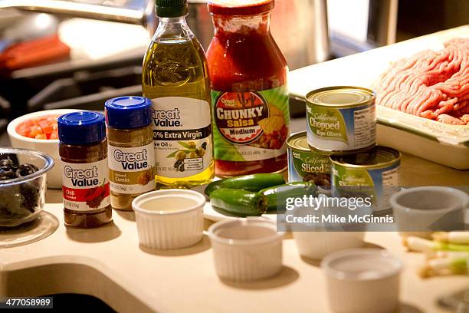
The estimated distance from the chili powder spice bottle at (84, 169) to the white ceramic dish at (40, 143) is 0.14 m.
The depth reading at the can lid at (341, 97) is 1.26 m.
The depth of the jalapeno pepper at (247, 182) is 1.24 m.
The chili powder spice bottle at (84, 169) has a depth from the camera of 1.19 m.
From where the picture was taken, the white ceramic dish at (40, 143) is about 1.31 m away.
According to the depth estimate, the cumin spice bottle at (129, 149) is 1.22 m from the camera.
